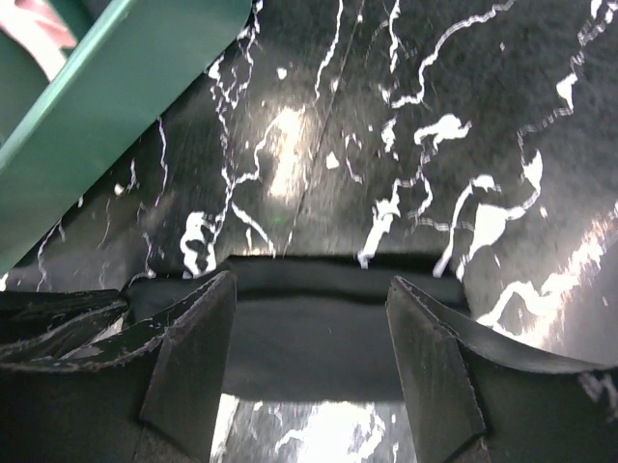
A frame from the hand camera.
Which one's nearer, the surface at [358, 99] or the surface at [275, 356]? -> The surface at [358, 99]
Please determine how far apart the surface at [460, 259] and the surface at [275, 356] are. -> Approx. 12.3 cm
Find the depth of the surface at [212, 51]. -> Approx. 17.5 cm
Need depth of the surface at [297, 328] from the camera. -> Approx. 22.1 cm
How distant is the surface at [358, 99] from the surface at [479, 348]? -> Approx. 13.2 cm
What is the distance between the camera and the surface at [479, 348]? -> Approx. 7.7 cm
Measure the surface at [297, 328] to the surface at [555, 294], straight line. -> Approx. 13.3 cm
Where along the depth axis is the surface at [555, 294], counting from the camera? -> Approx. 17.4 cm
